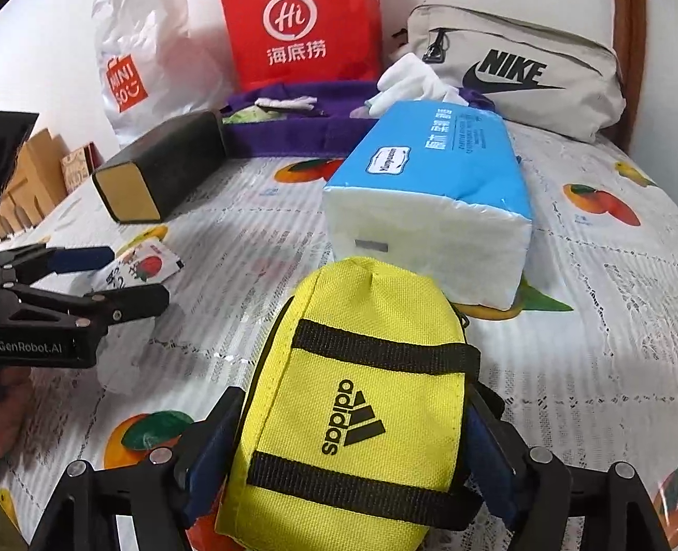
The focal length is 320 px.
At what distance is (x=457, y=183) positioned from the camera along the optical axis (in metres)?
0.118

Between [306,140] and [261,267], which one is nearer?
[261,267]

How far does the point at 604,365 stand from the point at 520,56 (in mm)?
416

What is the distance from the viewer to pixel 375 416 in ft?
0.291

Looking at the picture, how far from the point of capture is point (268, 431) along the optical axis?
0.085m

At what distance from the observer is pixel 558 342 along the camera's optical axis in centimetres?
12.1

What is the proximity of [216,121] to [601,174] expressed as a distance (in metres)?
0.411

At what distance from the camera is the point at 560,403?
99mm

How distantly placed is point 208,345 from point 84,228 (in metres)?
0.279

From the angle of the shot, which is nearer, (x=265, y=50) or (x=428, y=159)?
(x=428, y=159)

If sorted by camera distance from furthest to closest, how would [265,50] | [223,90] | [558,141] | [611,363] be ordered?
[223,90] > [265,50] > [558,141] > [611,363]

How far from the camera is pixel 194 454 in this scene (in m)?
0.067

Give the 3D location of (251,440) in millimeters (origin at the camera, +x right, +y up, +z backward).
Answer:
(-26, -48, -83)

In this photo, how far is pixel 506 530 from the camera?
0.070 m

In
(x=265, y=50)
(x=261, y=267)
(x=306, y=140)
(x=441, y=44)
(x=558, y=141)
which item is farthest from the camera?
(x=265, y=50)

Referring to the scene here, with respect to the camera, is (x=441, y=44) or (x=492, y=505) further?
(x=441, y=44)

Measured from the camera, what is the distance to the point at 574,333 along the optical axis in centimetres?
12.3

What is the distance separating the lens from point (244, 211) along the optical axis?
0.232 meters

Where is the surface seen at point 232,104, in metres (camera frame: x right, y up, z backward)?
(-0.154, 0.251, -0.400)

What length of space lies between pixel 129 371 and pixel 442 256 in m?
0.164

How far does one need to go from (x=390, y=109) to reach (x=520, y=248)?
15.2 centimetres

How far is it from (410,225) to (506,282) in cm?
5.0

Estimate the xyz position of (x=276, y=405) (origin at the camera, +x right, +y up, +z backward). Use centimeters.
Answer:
(-1.9, -3.9, -9.0)
